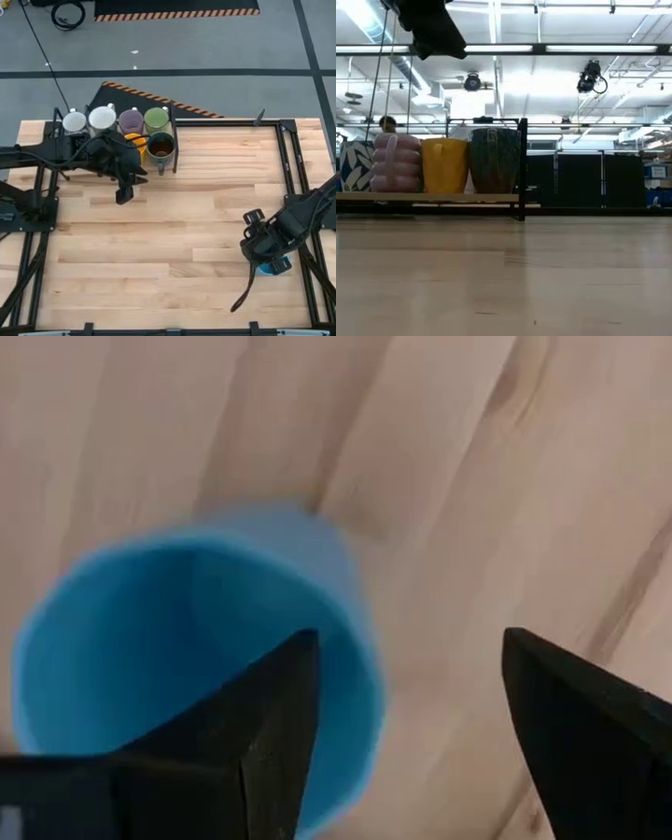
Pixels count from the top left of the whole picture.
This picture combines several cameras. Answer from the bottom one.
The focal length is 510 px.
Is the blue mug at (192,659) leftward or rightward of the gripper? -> left
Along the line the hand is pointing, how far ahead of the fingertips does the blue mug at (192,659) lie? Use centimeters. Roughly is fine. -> 8
